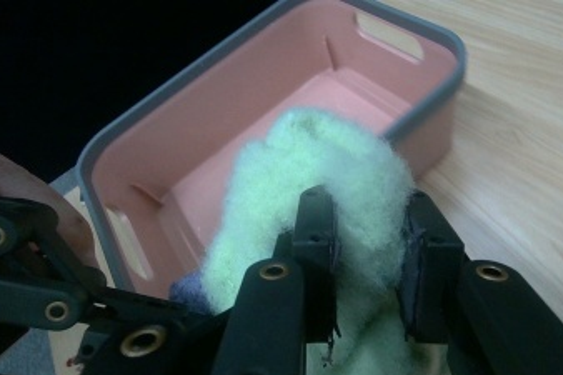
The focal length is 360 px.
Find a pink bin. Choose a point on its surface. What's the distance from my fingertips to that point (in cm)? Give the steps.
Where the fingertips would meet: pixel (354, 220), depth ≈ 11.2 cm
Pink bin: pixel (249, 92), depth ≈ 35.3 cm
Ahead = object depth - fingertip depth = 35.3 - 11.2 = 24.1 cm
Right of the fingertips ≈ -8.4 cm
Down from the fingertips ≈ -11.1 cm
Distance = √(ahead² + right² + down²) = √(24.1² + (-8.4)² + (-11.1)²) = 27.8 cm
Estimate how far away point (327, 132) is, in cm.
9.8
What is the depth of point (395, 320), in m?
0.085
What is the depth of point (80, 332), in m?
0.305
